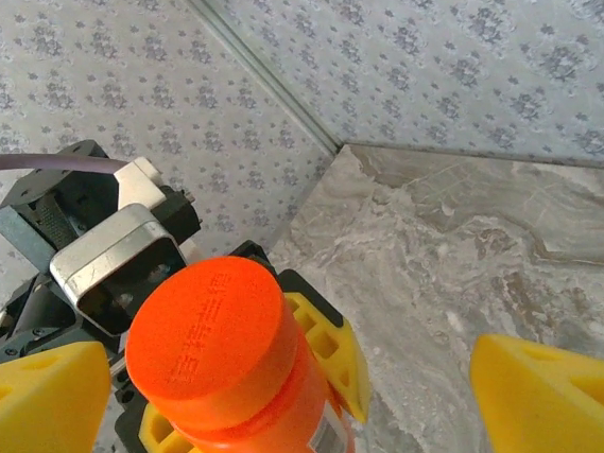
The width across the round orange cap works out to 47 mm.
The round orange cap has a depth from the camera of 114 mm.
